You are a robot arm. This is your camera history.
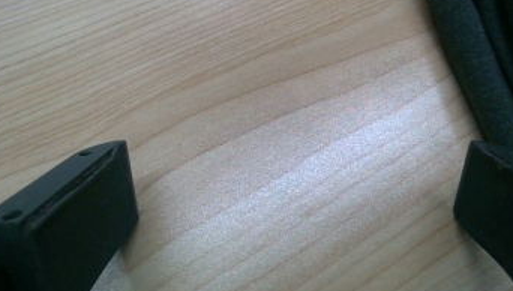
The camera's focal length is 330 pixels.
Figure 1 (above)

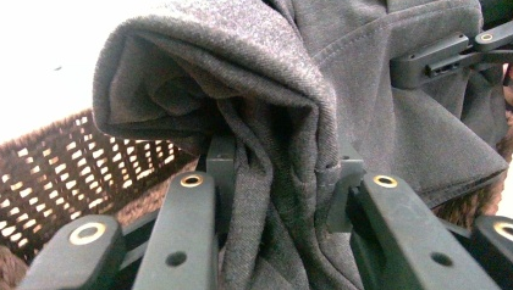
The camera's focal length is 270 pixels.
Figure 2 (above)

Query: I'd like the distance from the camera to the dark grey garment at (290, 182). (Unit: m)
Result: ~0.084 meters
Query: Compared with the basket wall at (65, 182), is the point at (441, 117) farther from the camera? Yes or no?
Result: No
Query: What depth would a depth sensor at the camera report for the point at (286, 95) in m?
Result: ~0.069 meters
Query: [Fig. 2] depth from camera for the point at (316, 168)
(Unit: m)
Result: ~0.078 meters
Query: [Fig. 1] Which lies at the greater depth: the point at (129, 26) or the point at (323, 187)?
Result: The point at (129, 26)
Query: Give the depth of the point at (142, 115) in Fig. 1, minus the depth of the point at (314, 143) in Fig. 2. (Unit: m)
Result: 0.038 meters
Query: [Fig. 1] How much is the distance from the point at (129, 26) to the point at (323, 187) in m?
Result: ~0.096 meters
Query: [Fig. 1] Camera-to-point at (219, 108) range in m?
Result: ~0.114 meters
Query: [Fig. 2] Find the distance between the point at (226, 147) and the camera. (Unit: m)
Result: ~0.085 meters
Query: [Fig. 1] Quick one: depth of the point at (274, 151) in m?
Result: ~0.106 meters
